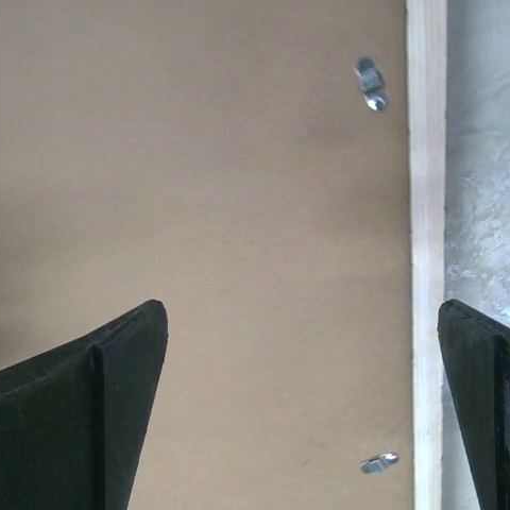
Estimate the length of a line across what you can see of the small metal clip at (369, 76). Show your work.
Physical size ≈ 2.5 cm
Edges: (363, 57), (381, 112)
Size in pixels = √((381 - 363)² + (112 - 57)²) = 58 px
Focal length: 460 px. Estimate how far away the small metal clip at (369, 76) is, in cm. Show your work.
Depth = focal length · physical size / size in pixels = 460 · 2.5 / 58 = 19.8 cm
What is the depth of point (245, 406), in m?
0.283
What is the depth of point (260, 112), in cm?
22.1
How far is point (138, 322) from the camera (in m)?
0.123
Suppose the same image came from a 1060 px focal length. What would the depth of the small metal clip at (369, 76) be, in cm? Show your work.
Depth = focal length · physical size / size in pixels = 1060 · 2.5 / 58 = 45.7 cm
